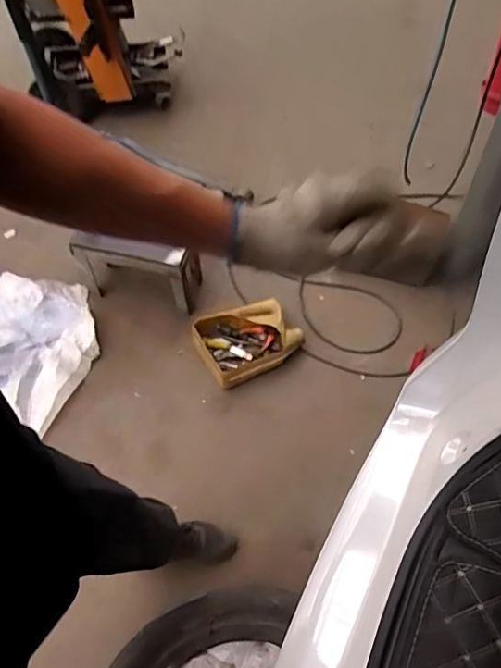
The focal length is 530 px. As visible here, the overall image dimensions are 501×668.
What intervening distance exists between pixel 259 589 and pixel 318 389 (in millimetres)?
648

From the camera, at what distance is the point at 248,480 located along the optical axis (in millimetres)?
1375

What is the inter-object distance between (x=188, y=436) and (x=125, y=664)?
653 mm

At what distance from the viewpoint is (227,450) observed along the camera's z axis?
1.43 m

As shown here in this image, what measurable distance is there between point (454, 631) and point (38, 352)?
1.46m

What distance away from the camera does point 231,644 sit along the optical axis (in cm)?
92.8

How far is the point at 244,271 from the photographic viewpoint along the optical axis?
1759 mm

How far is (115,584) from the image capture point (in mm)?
1167

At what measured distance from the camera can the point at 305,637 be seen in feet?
2.90

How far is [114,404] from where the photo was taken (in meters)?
1.53

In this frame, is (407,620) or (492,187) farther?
(492,187)

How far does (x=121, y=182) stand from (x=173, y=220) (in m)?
0.05

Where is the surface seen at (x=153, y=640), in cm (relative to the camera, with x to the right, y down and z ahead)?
(-18.9, 58.9, 92.9)

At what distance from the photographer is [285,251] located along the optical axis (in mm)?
483

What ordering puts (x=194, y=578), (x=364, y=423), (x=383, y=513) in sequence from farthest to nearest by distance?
(x=364, y=423)
(x=194, y=578)
(x=383, y=513)

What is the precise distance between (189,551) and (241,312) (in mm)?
717

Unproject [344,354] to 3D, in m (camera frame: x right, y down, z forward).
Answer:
(0.282, 0.075, 1.594)

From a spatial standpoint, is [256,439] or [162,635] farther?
[256,439]

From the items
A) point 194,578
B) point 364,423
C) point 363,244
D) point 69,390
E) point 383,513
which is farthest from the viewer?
point 69,390

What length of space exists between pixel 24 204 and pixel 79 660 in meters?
1.07

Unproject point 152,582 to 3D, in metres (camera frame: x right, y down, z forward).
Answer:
(-0.233, 0.586, 1.165)

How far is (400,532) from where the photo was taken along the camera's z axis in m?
0.90

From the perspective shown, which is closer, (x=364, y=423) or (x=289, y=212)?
(x=289, y=212)
